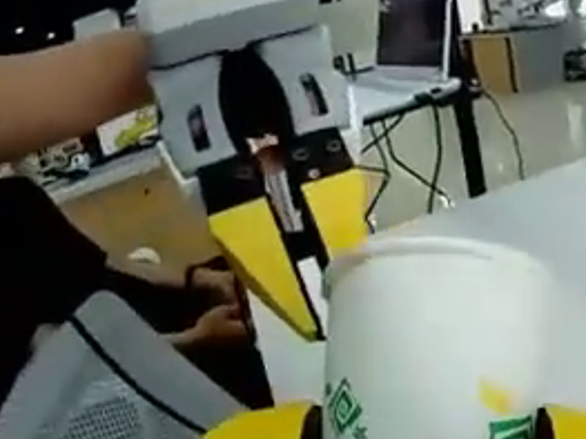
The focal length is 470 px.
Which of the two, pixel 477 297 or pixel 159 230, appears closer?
pixel 477 297

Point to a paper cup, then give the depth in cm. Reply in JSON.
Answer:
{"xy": [433, 411], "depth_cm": 8.8}

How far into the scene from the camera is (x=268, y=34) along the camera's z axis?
0.20 meters

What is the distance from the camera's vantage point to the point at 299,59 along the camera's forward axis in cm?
19.1

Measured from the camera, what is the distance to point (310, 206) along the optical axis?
15.2cm

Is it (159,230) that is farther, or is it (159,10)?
(159,230)

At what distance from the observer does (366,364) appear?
9.8 cm

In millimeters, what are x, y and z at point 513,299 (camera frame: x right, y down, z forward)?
(50, 19, 98)

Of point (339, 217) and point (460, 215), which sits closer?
point (339, 217)

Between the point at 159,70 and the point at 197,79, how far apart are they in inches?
0.81

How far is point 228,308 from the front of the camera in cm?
89.3

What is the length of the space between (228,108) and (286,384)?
0.874 ft

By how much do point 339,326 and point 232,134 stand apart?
96 millimetres

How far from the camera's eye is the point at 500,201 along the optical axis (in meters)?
0.59

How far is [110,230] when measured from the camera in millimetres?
1752

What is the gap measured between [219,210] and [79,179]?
1891 mm

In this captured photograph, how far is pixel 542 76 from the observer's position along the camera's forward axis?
437.0 cm

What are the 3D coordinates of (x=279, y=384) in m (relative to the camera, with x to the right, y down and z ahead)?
(-0.017, 0.141, 0.389)
